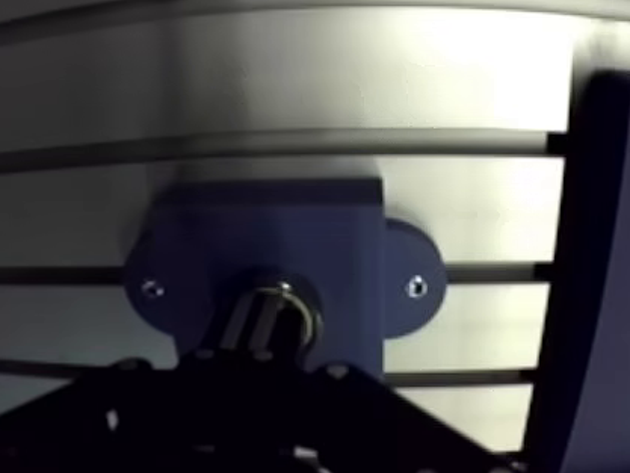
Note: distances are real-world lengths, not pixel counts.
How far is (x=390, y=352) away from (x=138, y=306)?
0.100 meters

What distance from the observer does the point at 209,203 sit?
0.184 m

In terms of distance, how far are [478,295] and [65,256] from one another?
163mm

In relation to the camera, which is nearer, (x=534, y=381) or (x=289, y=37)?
(x=289, y=37)

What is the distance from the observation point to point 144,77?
186 mm

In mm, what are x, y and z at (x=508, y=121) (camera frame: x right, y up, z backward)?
(63, 38, -182)

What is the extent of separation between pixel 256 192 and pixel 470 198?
0.073 m

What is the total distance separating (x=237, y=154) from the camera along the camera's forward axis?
0.654 ft

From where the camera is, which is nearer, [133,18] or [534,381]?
[133,18]

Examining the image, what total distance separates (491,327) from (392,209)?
64 mm

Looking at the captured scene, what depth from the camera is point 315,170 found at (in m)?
0.196

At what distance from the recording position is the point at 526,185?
19.1cm

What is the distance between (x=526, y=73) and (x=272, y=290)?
0.352ft

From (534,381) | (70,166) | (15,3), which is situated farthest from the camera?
(534,381)

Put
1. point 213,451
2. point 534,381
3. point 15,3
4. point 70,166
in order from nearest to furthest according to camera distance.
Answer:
point 213,451 < point 15,3 < point 70,166 < point 534,381

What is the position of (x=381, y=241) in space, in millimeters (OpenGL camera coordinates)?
(21, -1, -179)

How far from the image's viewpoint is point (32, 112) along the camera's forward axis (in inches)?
7.61

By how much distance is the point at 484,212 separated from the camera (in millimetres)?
196

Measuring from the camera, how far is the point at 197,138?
0.655ft

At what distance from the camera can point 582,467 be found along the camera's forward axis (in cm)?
23.8

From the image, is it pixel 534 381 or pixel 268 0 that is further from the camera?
pixel 534 381

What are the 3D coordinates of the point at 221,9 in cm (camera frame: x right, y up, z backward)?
(-3.1, 7.4, -17.7)

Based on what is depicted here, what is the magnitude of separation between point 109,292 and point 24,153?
0.066 m
